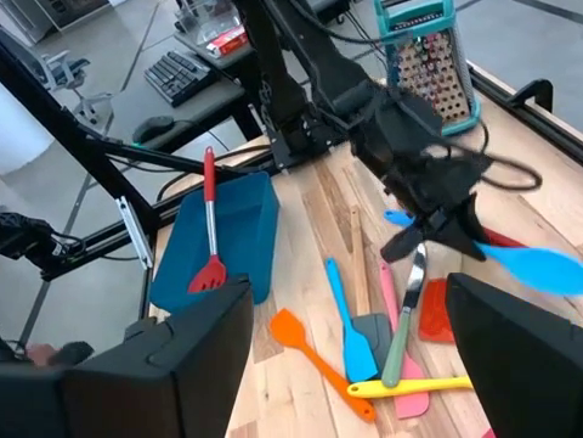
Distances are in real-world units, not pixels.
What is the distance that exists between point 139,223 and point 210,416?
786 mm

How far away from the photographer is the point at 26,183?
3.837 meters

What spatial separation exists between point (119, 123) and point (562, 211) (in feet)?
3.867

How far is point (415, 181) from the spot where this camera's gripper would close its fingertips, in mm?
361

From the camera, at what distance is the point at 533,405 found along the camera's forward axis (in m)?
0.068

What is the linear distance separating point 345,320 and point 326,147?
40.4 centimetres

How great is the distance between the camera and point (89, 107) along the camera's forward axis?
167.29 inches

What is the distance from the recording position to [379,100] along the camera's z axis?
1.294ft

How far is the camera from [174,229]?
2.388 ft

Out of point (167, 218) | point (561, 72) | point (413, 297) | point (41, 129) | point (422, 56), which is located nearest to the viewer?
point (413, 297)

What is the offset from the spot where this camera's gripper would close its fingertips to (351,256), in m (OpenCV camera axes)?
(0.076, 0.038, 0.491)

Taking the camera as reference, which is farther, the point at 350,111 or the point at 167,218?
the point at 167,218

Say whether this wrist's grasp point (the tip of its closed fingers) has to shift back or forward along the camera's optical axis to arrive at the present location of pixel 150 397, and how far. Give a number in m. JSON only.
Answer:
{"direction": "back", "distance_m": 0.056}

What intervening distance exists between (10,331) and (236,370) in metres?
2.797

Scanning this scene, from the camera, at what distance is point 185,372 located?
6.3 centimetres

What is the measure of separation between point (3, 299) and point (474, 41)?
3.461 metres

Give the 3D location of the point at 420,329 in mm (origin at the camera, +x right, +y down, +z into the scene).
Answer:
(158, 134, 468)

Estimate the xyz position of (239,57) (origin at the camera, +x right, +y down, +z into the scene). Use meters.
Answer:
(-0.130, -0.409, 1.004)

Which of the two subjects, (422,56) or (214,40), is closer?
(422,56)

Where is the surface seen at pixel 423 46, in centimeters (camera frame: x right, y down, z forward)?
(20.7, -27.0, 60.2)

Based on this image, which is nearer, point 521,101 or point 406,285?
point 406,285

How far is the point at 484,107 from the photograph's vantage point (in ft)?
2.305

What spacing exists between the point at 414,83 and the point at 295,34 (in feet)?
0.866

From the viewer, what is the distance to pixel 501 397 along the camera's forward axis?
0.256ft

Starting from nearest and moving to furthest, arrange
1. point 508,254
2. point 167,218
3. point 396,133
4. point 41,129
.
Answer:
1. point 396,133
2. point 508,254
3. point 167,218
4. point 41,129

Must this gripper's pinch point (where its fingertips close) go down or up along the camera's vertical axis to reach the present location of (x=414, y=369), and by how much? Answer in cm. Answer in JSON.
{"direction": "down", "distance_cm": 15.4}

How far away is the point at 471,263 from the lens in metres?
0.506
